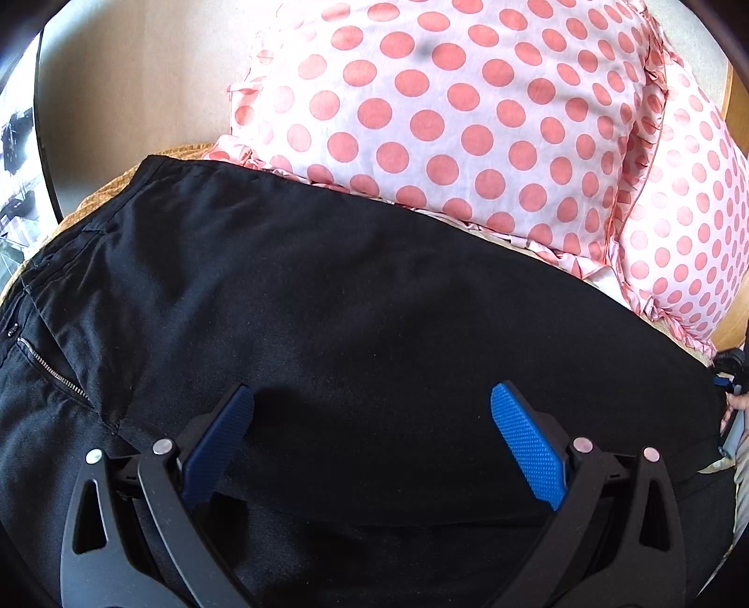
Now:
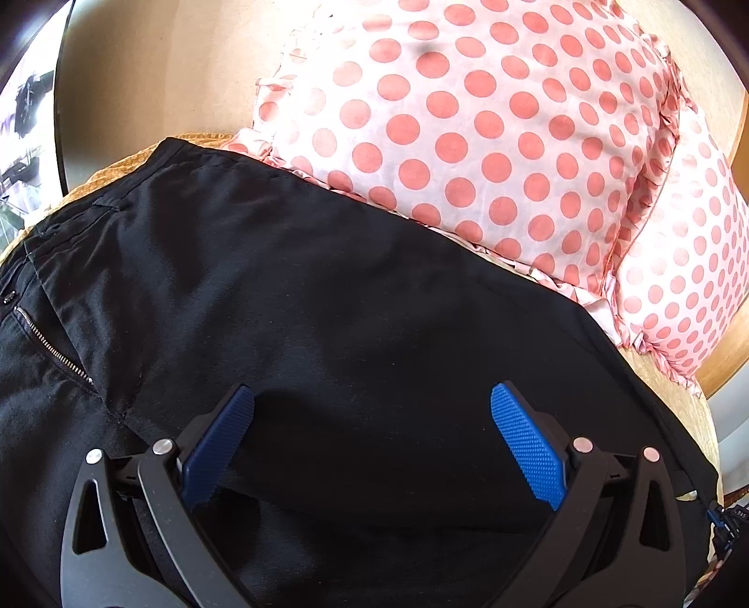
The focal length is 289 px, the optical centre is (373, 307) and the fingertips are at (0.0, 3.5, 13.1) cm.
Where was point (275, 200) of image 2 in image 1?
[255, 201]
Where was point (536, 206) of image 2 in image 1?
[525, 175]
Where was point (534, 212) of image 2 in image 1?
[523, 182]
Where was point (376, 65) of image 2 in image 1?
[340, 54]
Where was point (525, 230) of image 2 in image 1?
[516, 202]
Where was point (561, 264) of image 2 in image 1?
[559, 233]
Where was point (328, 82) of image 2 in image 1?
[295, 78]
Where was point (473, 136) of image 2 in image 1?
[449, 111]
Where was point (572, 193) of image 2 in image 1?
[561, 158]
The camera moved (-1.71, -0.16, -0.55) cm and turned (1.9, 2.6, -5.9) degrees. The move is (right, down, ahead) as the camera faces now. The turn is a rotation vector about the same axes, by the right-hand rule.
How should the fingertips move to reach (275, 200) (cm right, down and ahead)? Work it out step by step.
Match in image 1: (255, 201)
Lens distortion: too large to triangulate
Estimated depth ≈ 21.3 cm
Right of the camera ≈ -7.9 cm
Down from the camera ≈ -8.7 cm
Offset = (right, down, depth) - fingertips = (-7.9, -8.7, 21.3) - (0.0, 3.5, 13.1) = (-7.9, -12.2, 8.2) cm
Is that point where the fingertips would close? no
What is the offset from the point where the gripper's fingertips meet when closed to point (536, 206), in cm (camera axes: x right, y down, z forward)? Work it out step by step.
Match in image 1: (525, 175)
Lens distortion: large, but it mostly cancels out here
With the camera's turn undone = (525, 175) rotated by (-1.9, -2.6, 5.9) degrees = (518, 204)
Disparity in x = 518 - 536 = -18 px
Pixels from centre = 518 - 373 = 145 px
Depth = (focal length * move right - pixels from centre * move ahead) / disparity = (289 * (-1.71) - 145 * (-0.55)) / (-18) = (-494.19 - (-79.75)) / (-18) = -414.44 / (-18) = 23.0 cm
Right of the camera ≈ 15.5 cm
Down from the camera ≈ -9.5 cm
Offset = (right, down, depth) - fingertips = (15.5, -9.5, 23.0) - (0.0, 3.5, 13.1) = (15.5, -13.0, 9.9) cm
Is that point where the fingertips would close? no
